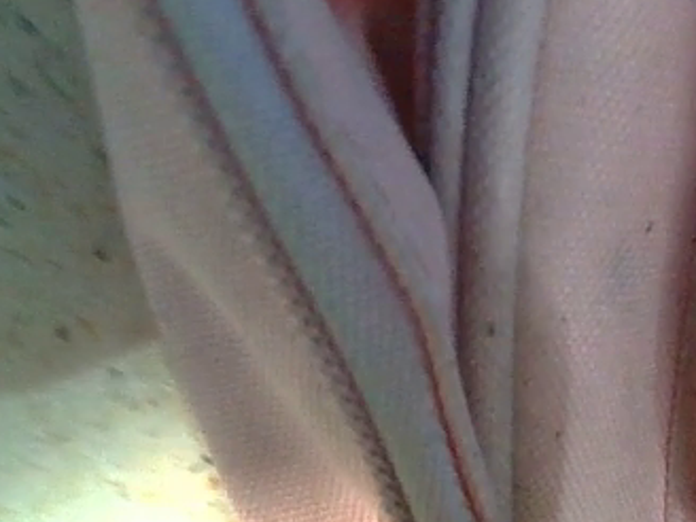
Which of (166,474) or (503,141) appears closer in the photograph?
(503,141)

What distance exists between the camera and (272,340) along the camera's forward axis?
7.9 centimetres

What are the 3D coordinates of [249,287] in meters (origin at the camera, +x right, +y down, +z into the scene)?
(-0.009, 0.003, 0.077)

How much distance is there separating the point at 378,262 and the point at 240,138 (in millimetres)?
15

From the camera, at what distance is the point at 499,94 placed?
8.1cm

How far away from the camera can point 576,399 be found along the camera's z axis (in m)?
0.090

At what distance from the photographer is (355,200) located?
0.073 meters

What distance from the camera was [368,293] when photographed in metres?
0.072

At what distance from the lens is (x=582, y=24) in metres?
0.082

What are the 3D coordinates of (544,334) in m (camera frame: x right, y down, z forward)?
(0.021, 0.008, 0.087)

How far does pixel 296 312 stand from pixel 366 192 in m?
0.012

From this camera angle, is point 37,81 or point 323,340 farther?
point 37,81

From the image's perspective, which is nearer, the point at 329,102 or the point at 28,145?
the point at 329,102

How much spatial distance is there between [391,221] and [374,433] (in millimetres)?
19

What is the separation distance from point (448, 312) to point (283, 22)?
29 millimetres

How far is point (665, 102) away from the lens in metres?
0.088

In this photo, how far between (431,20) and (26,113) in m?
0.050

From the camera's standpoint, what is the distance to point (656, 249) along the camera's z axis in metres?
0.092

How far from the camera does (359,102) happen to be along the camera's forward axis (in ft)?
0.254

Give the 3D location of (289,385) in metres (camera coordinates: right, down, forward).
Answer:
(-0.006, 0.012, 0.082)
